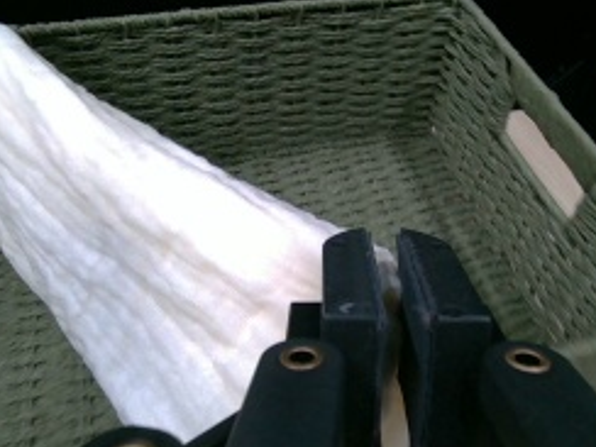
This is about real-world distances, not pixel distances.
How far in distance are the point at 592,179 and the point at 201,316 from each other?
0.210 m

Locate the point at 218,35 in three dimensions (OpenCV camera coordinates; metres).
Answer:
(-0.048, -0.116, 0.333)

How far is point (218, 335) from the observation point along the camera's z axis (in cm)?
12.7

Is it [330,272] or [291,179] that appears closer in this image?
[330,272]

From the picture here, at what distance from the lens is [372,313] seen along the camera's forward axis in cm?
7.4

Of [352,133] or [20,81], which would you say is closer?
[20,81]

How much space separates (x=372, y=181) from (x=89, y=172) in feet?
0.921

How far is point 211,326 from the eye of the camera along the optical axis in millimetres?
128

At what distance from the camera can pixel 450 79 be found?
0.380m

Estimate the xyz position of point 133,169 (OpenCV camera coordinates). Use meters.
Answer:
(-0.040, -0.013, 0.132)

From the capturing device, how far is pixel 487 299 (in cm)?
32.5

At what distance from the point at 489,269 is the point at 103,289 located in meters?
0.263

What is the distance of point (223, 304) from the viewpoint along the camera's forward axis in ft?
0.417

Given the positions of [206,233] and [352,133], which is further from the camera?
[352,133]

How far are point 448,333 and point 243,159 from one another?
0.344 meters

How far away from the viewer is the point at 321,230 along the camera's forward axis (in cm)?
12.8

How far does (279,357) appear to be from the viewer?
0.227ft
